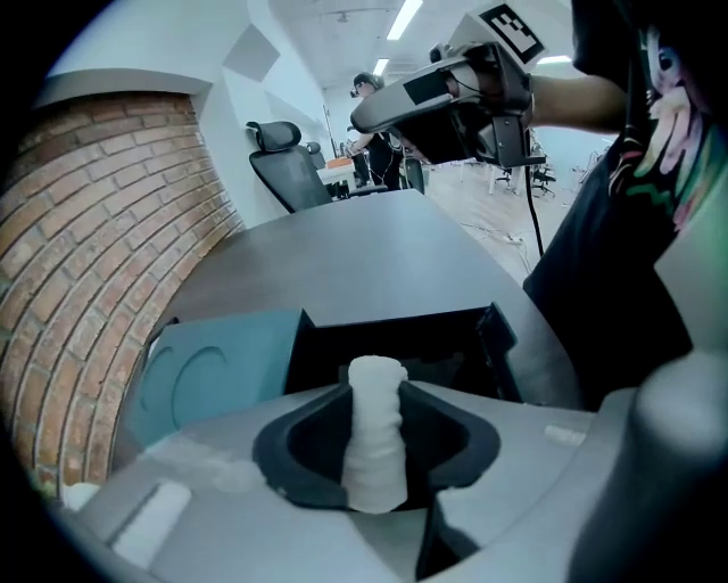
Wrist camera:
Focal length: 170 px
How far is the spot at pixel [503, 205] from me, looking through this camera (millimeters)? 2277
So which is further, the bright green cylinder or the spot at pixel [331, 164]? not in the image
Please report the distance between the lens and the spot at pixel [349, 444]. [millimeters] 94
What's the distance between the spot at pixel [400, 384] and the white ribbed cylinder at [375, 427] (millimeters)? 33
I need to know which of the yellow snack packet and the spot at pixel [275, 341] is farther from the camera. not visible
